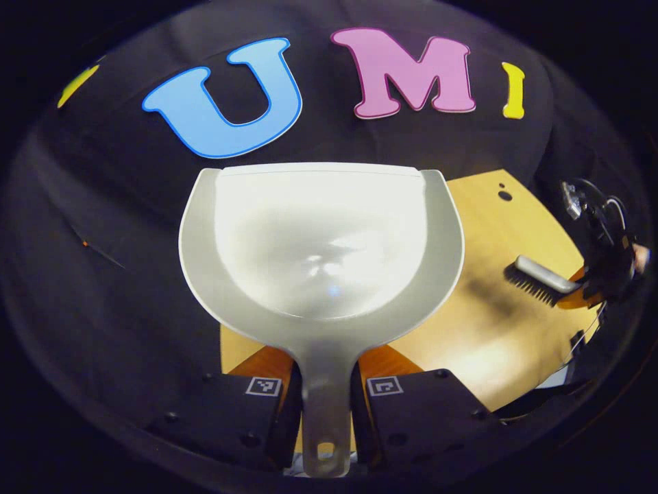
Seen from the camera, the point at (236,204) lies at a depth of 14.7cm.
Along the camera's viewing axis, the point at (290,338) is 11.2cm out.
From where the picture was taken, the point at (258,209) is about 14.8cm away.
